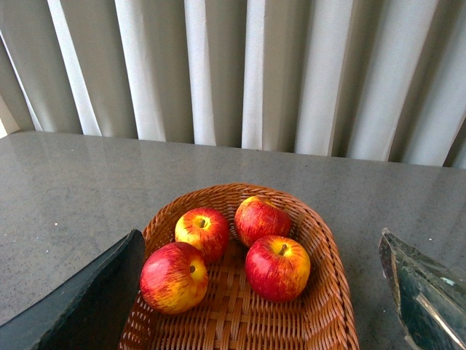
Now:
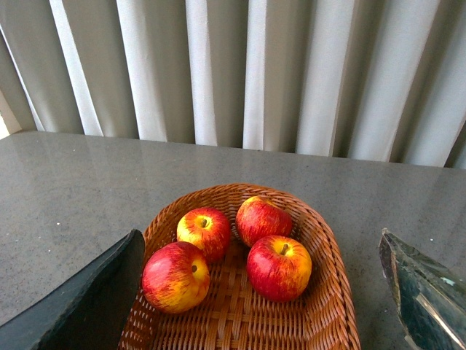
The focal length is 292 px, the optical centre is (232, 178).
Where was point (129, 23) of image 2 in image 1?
[127, 23]
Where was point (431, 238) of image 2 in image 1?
[430, 238]
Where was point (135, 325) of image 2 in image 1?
[133, 326]
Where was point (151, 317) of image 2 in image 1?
[149, 318]
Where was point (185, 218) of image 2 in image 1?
[183, 218]
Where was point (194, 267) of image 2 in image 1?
[192, 267]
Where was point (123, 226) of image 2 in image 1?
[121, 226]
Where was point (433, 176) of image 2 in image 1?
[432, 175]
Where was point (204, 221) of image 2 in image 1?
[202, 221]
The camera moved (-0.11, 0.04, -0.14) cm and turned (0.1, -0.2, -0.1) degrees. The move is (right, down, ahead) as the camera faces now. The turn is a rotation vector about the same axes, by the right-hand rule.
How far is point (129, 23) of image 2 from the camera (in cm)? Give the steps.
Match in image 1: (127, 23)
Lens distortion: small
Without the rotation = (127, 23) rotated by (-0.1, 0.2, 0.1) degrees = (129, 24)
Disparity in y = 24 - 23 = 1 px, too small to triangulate
Depth: about 58.1 cm
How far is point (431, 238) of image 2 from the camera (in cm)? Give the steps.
Match in image 1: (430, 238)
Lens distortion: small
Without the rotation = (430, 238) rotated by (-0.1, 0.2, 0.1) degrees = (431, 239)
Disparity in y = 239 - 238 = 1 px, too small to triangulate
Depth: about 45.9 cm
